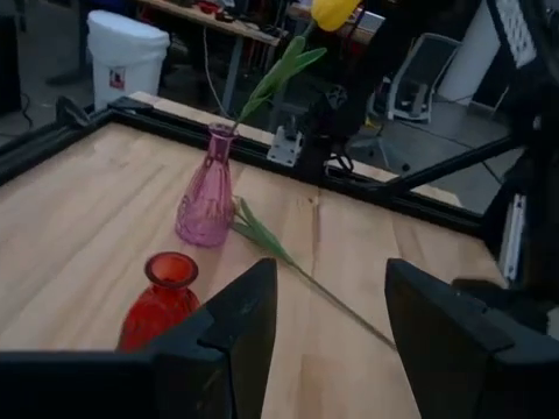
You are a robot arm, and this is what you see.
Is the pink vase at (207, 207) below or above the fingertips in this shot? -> above
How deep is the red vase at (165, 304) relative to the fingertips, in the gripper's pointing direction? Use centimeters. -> 13.9
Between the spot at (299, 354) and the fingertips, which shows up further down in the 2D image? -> the spot at (299, 354)
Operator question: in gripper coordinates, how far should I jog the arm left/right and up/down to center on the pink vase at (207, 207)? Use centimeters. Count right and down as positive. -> (-12.4, 9.3)
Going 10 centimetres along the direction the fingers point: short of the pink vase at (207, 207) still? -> yes
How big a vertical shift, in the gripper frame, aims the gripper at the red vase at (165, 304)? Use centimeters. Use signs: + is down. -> 10.1
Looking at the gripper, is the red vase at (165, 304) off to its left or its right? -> left
